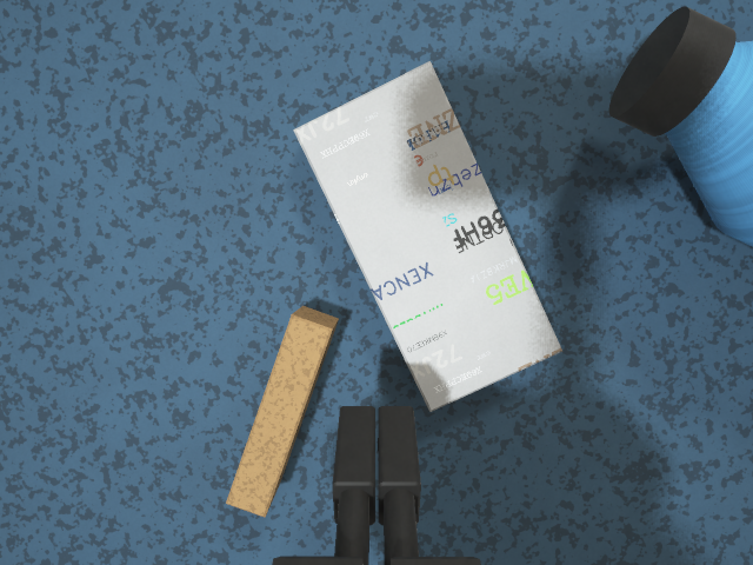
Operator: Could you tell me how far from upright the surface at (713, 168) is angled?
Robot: 9 degrees.
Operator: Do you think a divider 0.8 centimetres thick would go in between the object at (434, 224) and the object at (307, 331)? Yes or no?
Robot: Yes.
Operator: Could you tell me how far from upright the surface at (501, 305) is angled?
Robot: 90 degrees.
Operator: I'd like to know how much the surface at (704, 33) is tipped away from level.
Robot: 18 degrees.
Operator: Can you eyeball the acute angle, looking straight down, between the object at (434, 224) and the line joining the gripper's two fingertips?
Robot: 64 degrees.
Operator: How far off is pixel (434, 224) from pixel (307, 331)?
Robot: 5.3 centimetres.
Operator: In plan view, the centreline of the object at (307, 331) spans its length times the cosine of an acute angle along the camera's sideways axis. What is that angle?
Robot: 70 degrees.
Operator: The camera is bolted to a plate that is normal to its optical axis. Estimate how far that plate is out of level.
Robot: 5 degrees.
